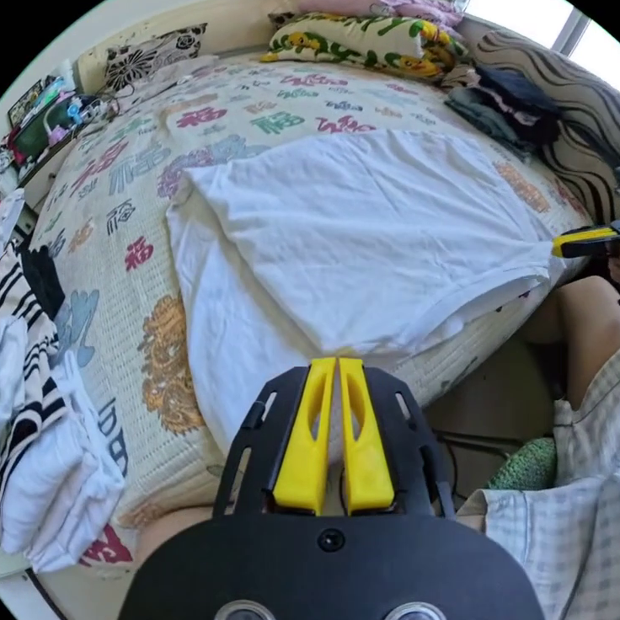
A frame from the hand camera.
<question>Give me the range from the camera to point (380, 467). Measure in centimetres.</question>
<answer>Roughly 5.9 centimetres from the viewpoint.</answer>
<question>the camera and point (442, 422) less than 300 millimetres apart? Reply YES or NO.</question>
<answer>NO</answer>
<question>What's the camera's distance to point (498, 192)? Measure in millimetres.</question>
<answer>I'd say 364 millimetres.</answer>
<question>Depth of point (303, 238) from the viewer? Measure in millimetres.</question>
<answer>The camera is 295 millimetres from point (303, 238).</answer>
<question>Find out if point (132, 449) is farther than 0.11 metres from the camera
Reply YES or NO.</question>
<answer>YES</answer>
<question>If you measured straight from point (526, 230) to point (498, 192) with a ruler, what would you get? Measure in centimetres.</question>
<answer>Looks like 10.1 centimetres.</answer>
